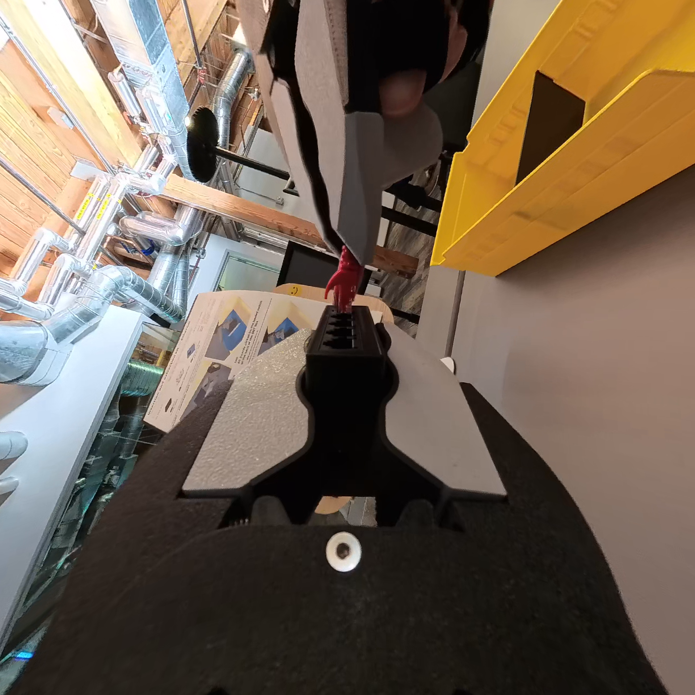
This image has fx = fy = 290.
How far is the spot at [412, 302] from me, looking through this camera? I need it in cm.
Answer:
The camera is 309.1 cm from the spot at [412, 302].
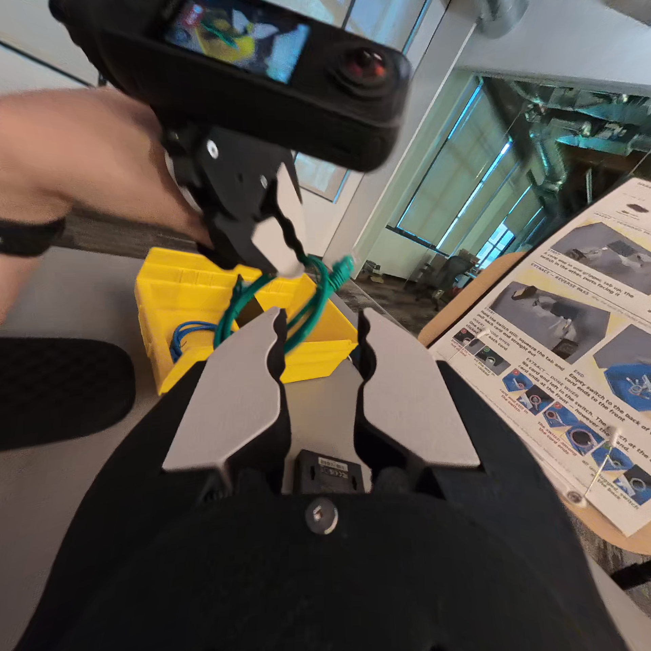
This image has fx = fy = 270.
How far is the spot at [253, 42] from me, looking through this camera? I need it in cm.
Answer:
The camera is 9.6 cm from the spot at [253, 42].
